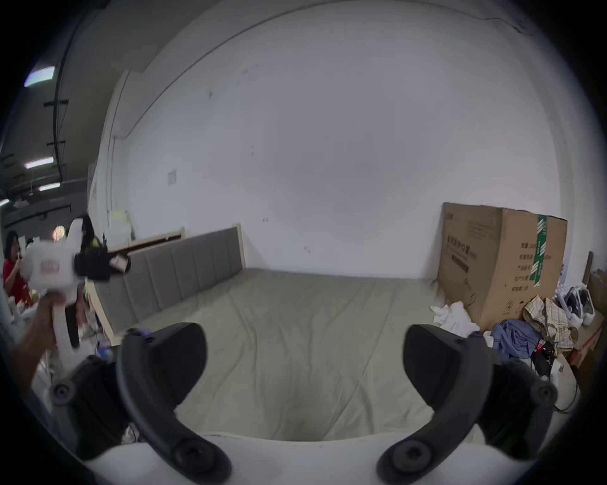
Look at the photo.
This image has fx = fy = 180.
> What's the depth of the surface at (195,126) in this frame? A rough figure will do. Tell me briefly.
From the lens, the surface at (195,126) is about 148 centimetres away.
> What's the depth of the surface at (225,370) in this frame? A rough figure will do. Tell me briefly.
From the lens, the surface at (225,370) is about 45 centimetres away.
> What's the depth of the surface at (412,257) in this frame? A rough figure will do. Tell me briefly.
From the lens, the surface at (412,257) is about 103 centimetres away.
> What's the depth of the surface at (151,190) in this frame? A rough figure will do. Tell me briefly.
From the lens, the surface at (151,190) is about 204 centimetres away.
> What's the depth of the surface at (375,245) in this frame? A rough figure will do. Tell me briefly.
From the lens, the surface at (375,245) is about 111 centimetres away.
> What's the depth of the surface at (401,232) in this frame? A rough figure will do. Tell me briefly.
From the lens, the surface at (401,232) is about 103 centimetres away.
